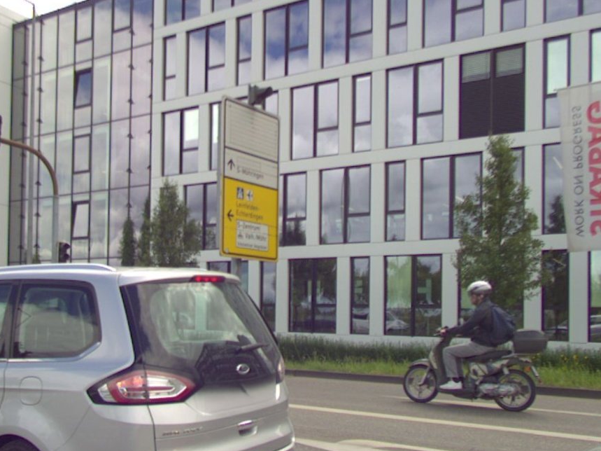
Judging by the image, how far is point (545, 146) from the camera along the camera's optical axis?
25395 mm

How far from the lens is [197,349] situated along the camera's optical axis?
12.4 feet

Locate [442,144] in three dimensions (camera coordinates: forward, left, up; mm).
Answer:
(27161, -5017, 2799)

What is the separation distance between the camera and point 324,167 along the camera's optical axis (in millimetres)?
29098

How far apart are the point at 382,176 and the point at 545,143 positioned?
5594 mm

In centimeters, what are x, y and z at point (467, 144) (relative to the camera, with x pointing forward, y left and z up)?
(2679, -579, 273)

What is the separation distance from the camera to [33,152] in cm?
1798

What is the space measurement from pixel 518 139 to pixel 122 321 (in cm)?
2407

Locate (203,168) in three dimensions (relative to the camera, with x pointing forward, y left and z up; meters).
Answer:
(31.71, 4.41, 2.51)

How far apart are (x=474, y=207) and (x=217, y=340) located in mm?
17298

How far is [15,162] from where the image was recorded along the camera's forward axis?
39778 mm

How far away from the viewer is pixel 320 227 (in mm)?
29084

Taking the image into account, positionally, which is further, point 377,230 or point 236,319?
point 377,230

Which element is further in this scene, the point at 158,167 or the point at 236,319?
the point at 158,167

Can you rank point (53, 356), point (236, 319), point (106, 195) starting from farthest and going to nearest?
point (106, 195) > point (236, 319) > point (53, 356)

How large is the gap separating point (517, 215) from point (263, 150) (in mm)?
7656

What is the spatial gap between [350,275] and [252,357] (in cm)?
2420

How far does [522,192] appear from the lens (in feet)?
67.0

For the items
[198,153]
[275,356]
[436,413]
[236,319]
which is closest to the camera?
[236,319]

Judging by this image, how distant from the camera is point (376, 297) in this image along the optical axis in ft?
90.1

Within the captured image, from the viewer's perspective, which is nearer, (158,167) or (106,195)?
(158,167)

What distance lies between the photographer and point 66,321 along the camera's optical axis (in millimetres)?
4281

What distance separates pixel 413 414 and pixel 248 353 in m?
5.48
